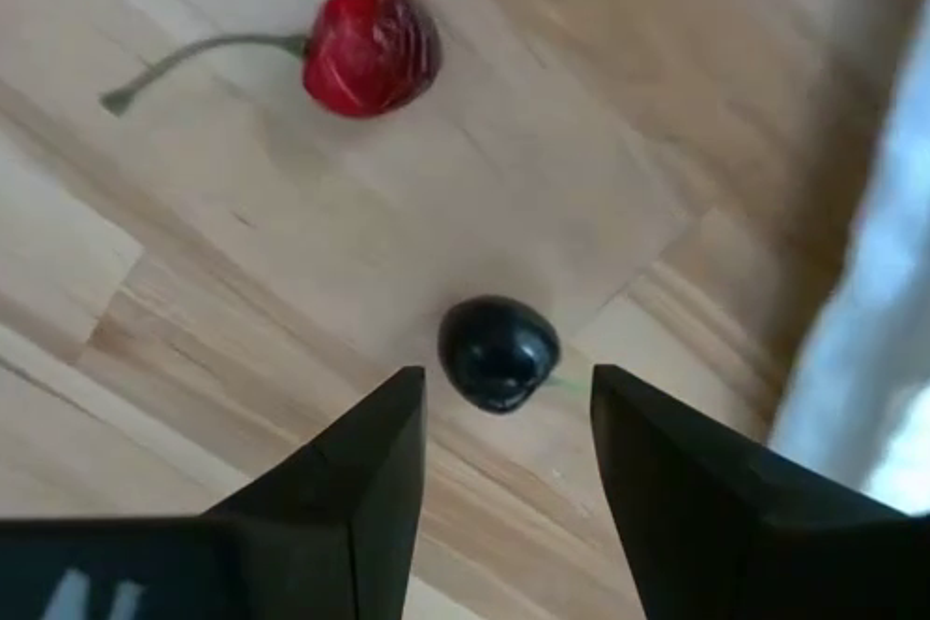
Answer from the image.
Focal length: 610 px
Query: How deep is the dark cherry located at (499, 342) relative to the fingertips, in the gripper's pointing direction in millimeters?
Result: 14 mm
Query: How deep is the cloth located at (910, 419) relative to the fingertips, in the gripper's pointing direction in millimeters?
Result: 9 mm
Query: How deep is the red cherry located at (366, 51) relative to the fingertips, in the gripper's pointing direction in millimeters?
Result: 12 mm
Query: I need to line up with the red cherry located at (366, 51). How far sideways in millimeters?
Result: 26 mm left
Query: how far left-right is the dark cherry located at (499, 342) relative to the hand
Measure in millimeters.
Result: 3 mm left
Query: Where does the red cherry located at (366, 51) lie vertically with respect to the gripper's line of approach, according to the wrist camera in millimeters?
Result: 57 mm up
